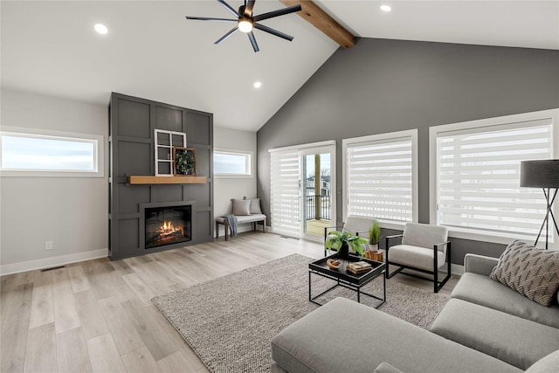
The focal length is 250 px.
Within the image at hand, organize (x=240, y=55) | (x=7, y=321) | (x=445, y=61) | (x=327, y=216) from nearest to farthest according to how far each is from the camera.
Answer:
(x=7, y=321) < (x=445, y=61) < (x=240, y=55) < (x=327, y=216)

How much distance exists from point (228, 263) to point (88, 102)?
374 centimetres

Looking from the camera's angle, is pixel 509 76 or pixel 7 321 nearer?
pixel 7 321

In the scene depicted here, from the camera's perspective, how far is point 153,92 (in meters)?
4.62

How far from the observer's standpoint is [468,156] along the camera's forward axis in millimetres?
3590

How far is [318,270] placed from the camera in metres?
2.73

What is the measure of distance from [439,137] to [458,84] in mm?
770

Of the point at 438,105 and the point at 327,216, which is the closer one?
the point at 438,105

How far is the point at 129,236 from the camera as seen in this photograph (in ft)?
14.9

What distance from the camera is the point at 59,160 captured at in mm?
4238

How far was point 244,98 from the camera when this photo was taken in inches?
218

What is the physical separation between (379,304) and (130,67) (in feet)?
15.9

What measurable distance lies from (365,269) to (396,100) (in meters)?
3.07

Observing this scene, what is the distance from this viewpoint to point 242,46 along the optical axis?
4.33 metres

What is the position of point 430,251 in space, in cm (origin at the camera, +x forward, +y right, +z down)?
(339, 202, 87)

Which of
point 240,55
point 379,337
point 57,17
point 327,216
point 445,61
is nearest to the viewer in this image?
point 379,337

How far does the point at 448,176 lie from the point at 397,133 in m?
1.03

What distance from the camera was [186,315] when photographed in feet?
8.46

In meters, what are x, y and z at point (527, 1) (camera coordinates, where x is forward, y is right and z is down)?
(2.24, 2.19, -1.64)

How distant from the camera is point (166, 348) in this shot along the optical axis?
2113 millimetres

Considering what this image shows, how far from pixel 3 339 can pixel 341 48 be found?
6141 millimetres

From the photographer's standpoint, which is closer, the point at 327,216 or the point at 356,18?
the point at 356,18

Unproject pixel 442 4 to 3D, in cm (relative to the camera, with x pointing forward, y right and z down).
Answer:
(276, 178, -199)
